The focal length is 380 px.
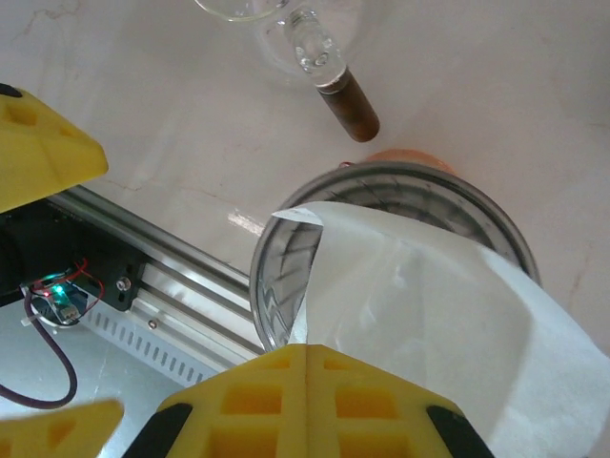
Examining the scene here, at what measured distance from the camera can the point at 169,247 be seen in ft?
1.177

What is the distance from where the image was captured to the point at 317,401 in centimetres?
6.4

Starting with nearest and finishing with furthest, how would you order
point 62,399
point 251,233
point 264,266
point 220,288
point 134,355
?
point 264,266 < point 251,233 < point 220,288 < point 134,355 < point 62,399

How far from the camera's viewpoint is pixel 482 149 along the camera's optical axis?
0.265m

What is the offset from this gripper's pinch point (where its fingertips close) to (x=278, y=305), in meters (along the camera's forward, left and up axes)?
(0.063, 0.012, 0.002)

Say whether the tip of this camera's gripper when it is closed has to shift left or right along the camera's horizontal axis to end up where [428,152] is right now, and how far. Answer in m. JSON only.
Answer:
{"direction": "right", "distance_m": 0.091}

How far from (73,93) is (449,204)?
36.9 cm

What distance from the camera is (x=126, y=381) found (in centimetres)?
41.6

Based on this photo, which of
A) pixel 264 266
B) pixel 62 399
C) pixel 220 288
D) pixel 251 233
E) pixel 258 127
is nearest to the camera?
pixel 264 266

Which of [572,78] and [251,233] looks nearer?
[572,78]

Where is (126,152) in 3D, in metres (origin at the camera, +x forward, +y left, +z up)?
(0.351, 0.167, 0.072)

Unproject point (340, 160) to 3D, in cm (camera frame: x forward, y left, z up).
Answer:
(29.5, -3.0, 5.4)

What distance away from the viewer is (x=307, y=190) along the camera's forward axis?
0.461 ft

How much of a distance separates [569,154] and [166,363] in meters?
0.402

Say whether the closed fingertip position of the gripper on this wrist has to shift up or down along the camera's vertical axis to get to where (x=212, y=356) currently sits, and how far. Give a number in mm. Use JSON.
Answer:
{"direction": "down", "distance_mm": 93}

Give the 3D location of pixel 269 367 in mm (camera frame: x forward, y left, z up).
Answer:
(77, 7, -29)

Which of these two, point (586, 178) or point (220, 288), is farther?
point (220, 288)

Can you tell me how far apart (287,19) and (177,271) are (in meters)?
0.254

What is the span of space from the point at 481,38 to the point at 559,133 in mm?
82

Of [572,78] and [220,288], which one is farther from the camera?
[220,288]

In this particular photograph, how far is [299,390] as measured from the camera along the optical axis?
2.66 inches

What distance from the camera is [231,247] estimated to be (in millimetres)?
340

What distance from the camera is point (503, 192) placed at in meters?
0.267

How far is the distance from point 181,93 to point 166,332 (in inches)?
9.23

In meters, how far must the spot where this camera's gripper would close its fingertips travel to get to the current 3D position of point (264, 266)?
0.062

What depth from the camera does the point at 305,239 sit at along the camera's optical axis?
15.3 cm

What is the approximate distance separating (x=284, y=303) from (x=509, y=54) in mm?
226
